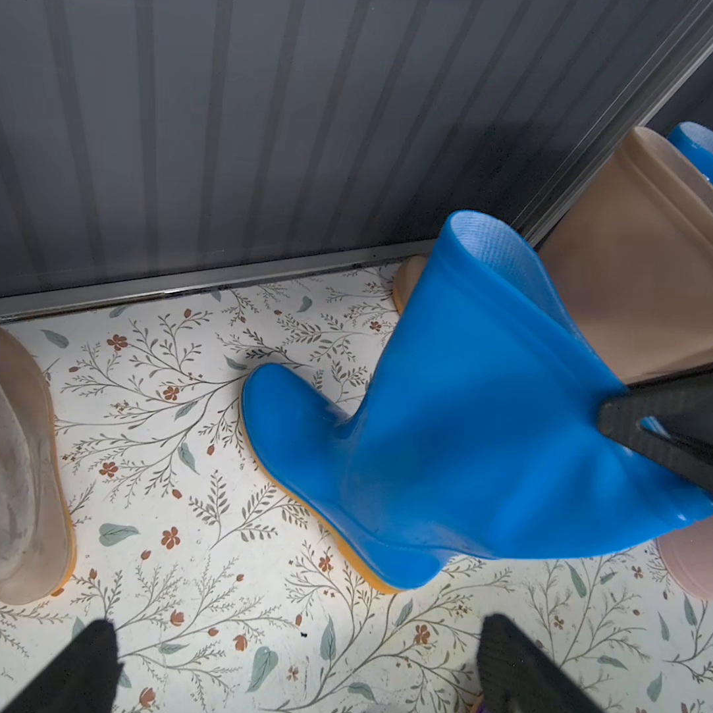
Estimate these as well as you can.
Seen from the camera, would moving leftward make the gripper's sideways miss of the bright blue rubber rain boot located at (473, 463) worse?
yes

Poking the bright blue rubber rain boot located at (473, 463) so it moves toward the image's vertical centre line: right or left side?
right

